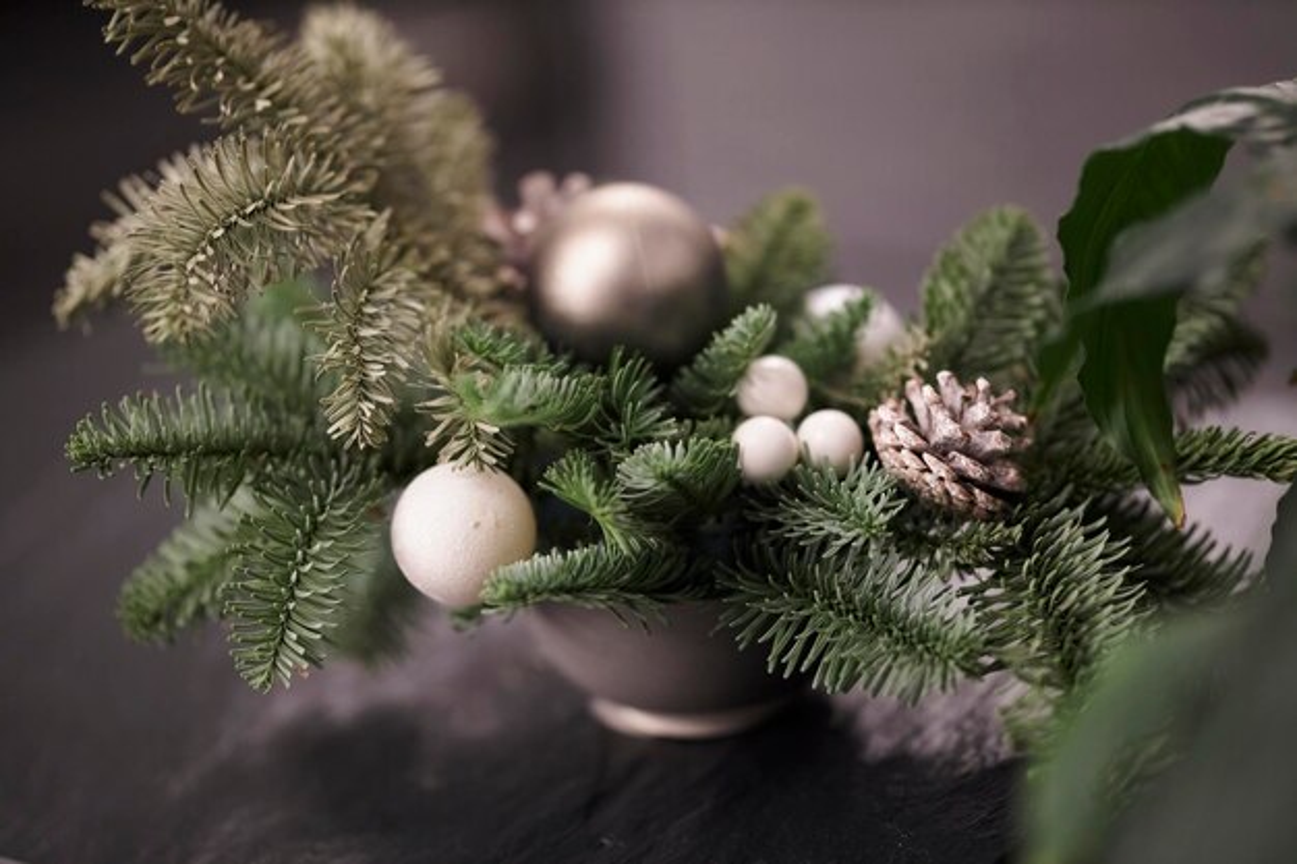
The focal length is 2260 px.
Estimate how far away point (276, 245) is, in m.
0.72
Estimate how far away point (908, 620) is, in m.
0.67
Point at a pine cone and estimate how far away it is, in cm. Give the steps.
Position in the image: (952, 444)
Endpoints: (875, 409), (1024, 481)
Size in the image = sqrt((1024 - 875)^2 + (481 - 409)^2) = 165 px
Physical size ≈ 5.1 cm
Depth = focal length * physical size / size in the image = 2260 * 5.1 / 165 = 69.9 cm
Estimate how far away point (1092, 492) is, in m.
0.73
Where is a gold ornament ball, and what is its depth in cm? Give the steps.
Position in the image: (630, 276)
Endpoints: (535, 260), (728, 293)
Size in the image = sqrt((728 - 535)^2 + (293 - 260)^2) = 196 px
Physical size ≈ 6.5 cm
Depth = focal length * physical size / size in the image = 2260 * 6.5 / 196 = 74.9 cm
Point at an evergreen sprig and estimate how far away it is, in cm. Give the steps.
Position in the image: (854, 622)
Endpoints: (724, 585), (983, 653)
Size in the image = sqrt((983 - 724)^2 + (653 - 585)^2) = 268 px
Physical size ≈ 8.0 cm
Depth = focal length * physical size / size in the image = 2260 * 8.0 / 268 = 67.5 cm
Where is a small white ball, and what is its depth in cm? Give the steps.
Position in the image: (460, 531)
Endpoints: (400, 568), (523, 492)
Size in the image = sqrt((523 - 400)^2 + (568 - 492)^2) = 145 px
Physical size ≈ 4.5 cm
Depth = focal length * physical size / size in the image = 2260 * 4.5 / 145 = 70.1 cm
